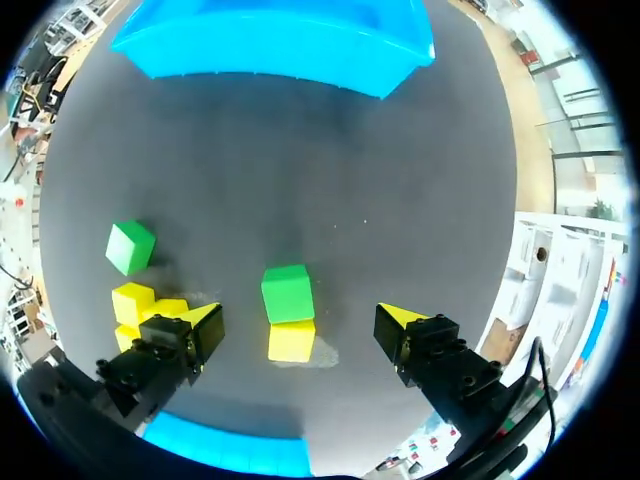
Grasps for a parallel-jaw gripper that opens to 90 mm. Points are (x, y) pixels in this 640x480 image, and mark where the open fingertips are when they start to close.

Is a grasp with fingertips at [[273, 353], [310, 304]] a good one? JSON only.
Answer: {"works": false, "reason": "finger_hits_object"}

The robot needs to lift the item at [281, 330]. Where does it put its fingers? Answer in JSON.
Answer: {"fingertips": [[257, 309], [326, 308]]}

